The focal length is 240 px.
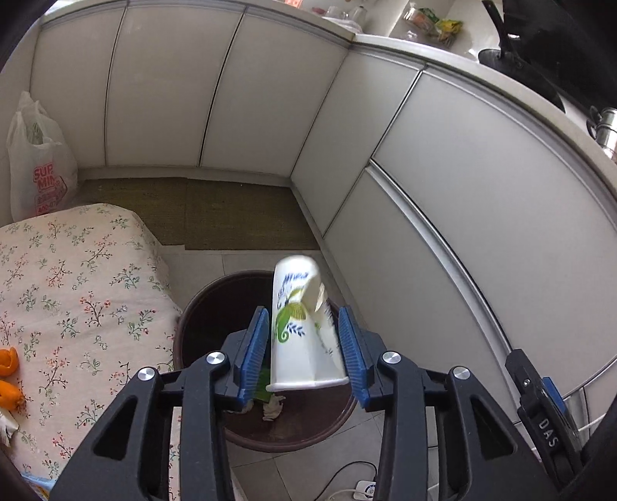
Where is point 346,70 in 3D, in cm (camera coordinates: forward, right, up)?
(65.5, 15.3, 66.3)

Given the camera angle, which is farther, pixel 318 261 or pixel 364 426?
pixel 318 261

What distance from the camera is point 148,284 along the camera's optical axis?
0.991ft

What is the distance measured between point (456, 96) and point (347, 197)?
0.432m

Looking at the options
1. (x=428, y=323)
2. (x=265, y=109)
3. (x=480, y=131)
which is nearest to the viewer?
(x=480, y=131)

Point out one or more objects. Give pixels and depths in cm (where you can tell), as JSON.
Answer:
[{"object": "crushed paper cup", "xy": [299, 328]}, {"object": "brown trash bin", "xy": [193, 328], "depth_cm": 27.9}, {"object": "floral tablecloth", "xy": [77, 293]}]

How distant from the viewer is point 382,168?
0.564 m

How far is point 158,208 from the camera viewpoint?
726 millimetres

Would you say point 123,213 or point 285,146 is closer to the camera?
point 123,213

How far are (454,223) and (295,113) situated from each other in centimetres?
70.5

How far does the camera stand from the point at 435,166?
0.426 meters

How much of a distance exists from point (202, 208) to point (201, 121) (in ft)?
1.071

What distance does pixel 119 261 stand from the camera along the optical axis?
0.296 m

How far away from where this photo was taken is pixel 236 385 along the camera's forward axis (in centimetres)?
6.8

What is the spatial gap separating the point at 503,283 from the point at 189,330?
496mm

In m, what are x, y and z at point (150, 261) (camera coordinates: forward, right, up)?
(0.341, -0.259, -0.011)

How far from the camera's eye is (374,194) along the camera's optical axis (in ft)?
1.943

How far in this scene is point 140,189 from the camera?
0.743m
